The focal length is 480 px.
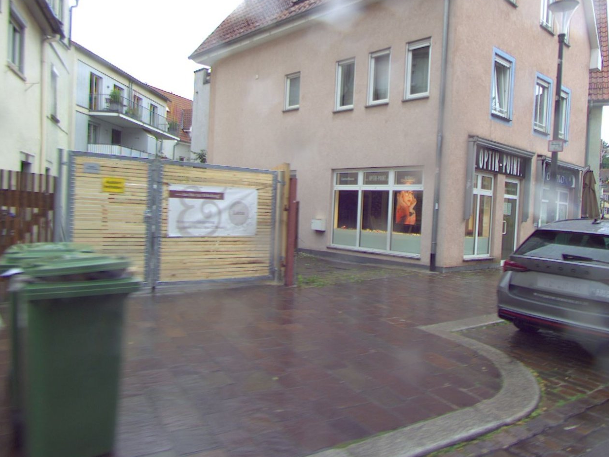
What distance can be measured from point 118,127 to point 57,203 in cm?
2842

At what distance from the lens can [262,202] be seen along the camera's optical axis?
26.5ft

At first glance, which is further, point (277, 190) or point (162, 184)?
point (277, 190)

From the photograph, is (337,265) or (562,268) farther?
(337,265)

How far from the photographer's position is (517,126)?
1260 centimetres

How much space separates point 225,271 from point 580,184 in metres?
15.4

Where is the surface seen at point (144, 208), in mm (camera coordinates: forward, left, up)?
(6928, 2302, 274)

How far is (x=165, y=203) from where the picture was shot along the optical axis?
711 cm

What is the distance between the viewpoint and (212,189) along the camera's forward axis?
7496 millimetres

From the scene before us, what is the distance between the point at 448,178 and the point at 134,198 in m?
6.66

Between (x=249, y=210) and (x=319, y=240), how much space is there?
5.39 meters

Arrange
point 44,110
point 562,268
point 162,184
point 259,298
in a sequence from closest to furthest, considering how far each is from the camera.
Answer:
point 562,268 → point 162,184 → point 259,298 → point 44,110

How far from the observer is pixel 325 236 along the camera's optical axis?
13036 mm

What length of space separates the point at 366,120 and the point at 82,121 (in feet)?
72.4

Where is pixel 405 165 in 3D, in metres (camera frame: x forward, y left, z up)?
(11.15, -2.35, 1.42)

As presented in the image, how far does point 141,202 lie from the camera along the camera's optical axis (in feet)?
22.6

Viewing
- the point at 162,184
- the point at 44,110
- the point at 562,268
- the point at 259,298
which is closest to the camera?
the point at 562,268

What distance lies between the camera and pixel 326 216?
1299cm

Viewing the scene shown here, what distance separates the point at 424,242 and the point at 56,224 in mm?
7398

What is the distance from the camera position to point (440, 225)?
1038 cm

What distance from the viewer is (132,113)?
30.3 m

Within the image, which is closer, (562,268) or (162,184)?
(562,268)

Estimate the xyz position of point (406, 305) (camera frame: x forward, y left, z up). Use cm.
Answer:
(1102, -235, -170)
